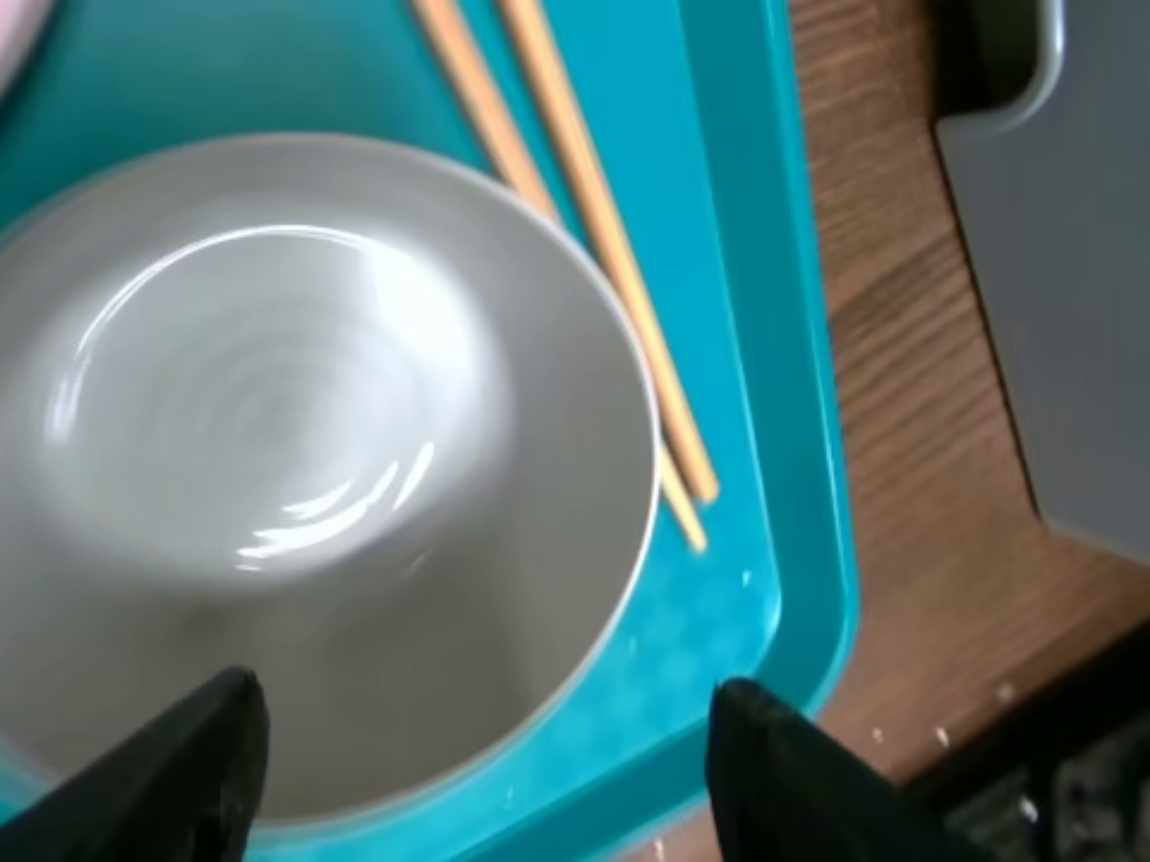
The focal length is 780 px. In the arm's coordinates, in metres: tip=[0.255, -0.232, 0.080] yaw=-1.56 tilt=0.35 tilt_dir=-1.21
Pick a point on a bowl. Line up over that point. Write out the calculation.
Bowl: at (267, 441)
Spot straight below the gripper: (363, 471)
Error right in the picture ~ -0.019 m
Error up in the picture ~ 0.009 m
Picture right, in the arm's axes = (cos(yaw), sin(yaw)) = (cos(-1.56), sin(-1.56)) = (0.011, -1.000)
Picture up, in the arm's axes = (-sin(yaw), cos(yaw)) = (1.000, 0.011)
Move = error right * picture right + error up * picture up = -0.019 * (0.011, -1.000) + 0.009 * (1.000, 0.011) = (0.009, 0.019) m
Target = tip + move = (0.255, -0.232) + (0.009, 0.019) = (0.264, -0.213) m
Distance to move = sqrt(0.009**2 + 0.019**2) = 0.021 m
Lined up before the move (within 0.02 m)? 0.021 >= 0.02, so no
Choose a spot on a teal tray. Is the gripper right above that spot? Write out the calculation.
Teal tray: at (161, 73)
Spot straight below the gripper: (363, 471)
Error right in the picture ~ -0.031 m
Error up in the picture ~ 0.077 m
Picture right, in the arm's axes = (cos(yaw), sin(yaw)) = (cos(-1.56), sin(-1.56)) = (0.011, -1.000)
Picture up, in the arm's axes = (-sin(yaw), cos(yaw)) = (1.000, 0.011)
Move = error right * picture right + error up * picture up = -0.031 * (0.011, -1.000) + 0.077 * (1.000, 0.011) = (0.077, 0.032) m
Target = tip + move = (0.255, -0.232) + (0.077, 0.032) = (0.332, -0.200) m
Distance to move = sqrt(0.077**2 + 0.032**2) = 0.083 m
Lined up (within 0.02 m)? 0.083 >= 0.02, so no
